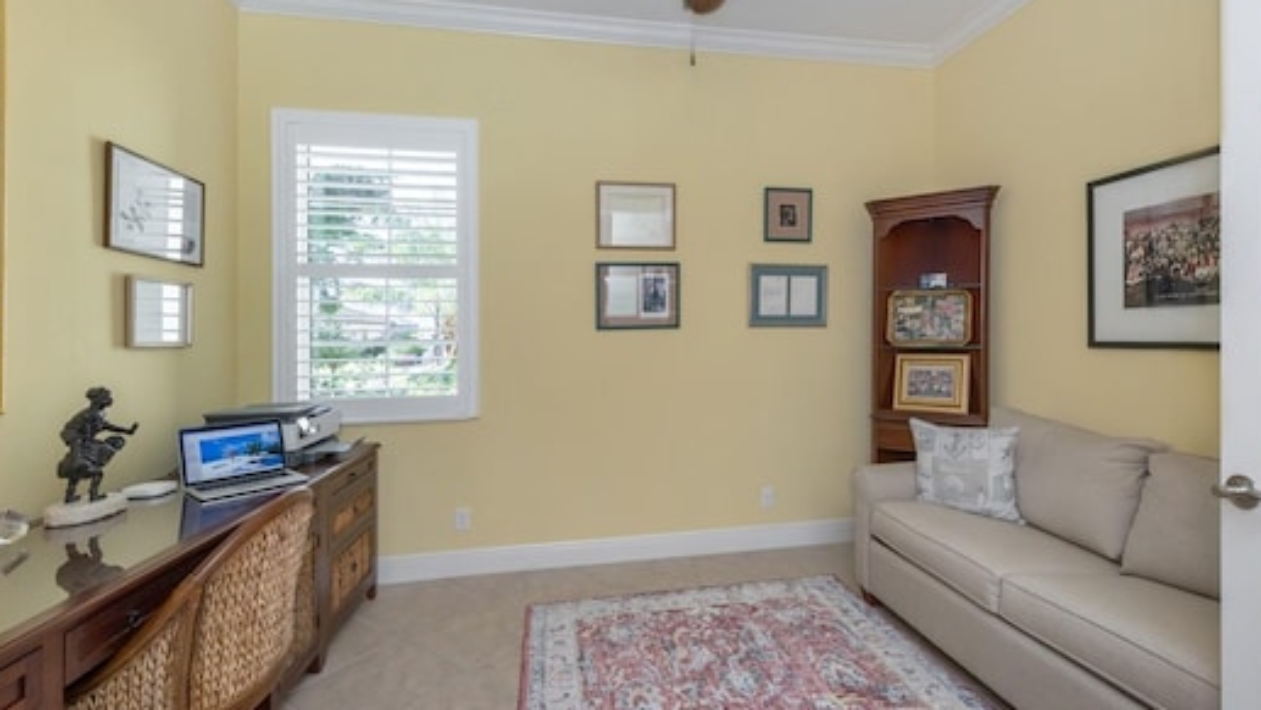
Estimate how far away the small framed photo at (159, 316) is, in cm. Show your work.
Edge pixels: (157, 279), (157, 349)
Real size ≈ 25.7 cm
Apparent size = 349 − 279 = 70 px
Focal length ≈ 600 px
Depth = focal length × real size / apparent size = 600 × 25.7 / 70 = 220.3 cm
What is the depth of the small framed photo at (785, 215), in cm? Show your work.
Edge pixels: (788, 187), (788, 242)
Real size ≈ 31.6 cm
Apparent size = 242 − 187 = 55 px
Depth = focal length × real size / apparent size = 600 × 31.6 / 55 = 344.7 cm
